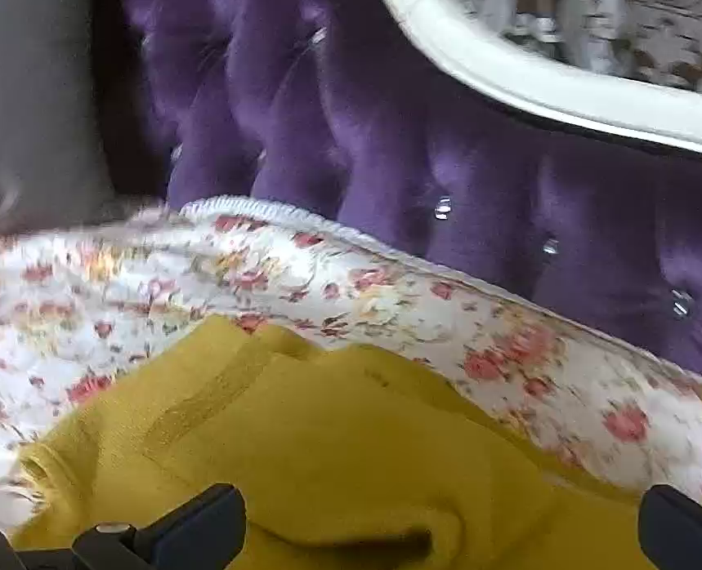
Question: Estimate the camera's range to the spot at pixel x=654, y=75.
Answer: 14.1 inches

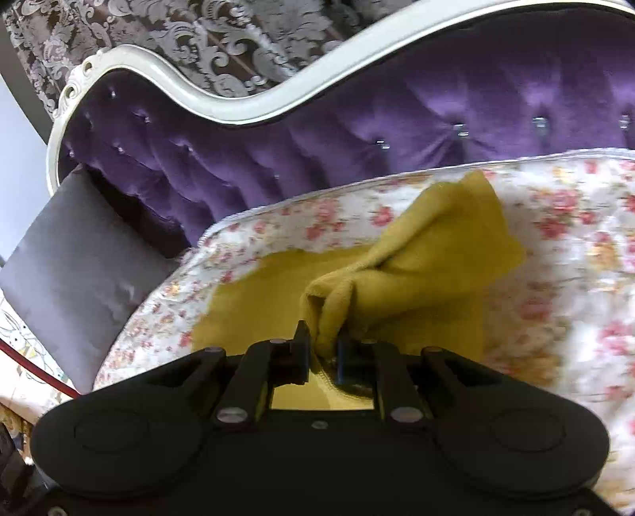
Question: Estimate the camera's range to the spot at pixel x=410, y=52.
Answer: 9.5 inches

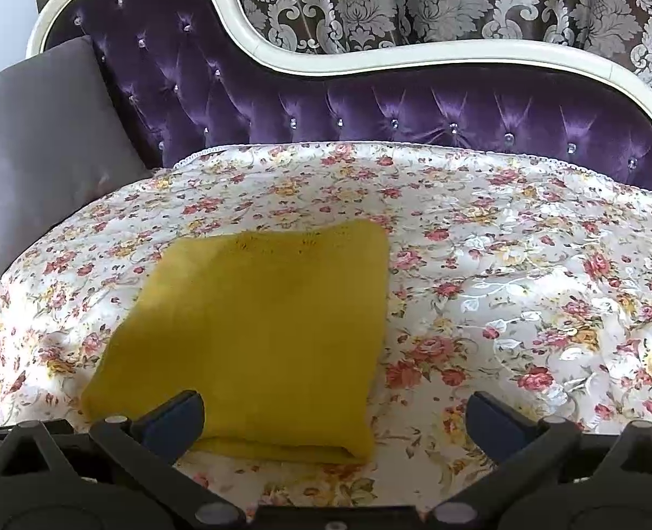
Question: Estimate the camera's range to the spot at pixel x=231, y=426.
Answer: 7.7 inches

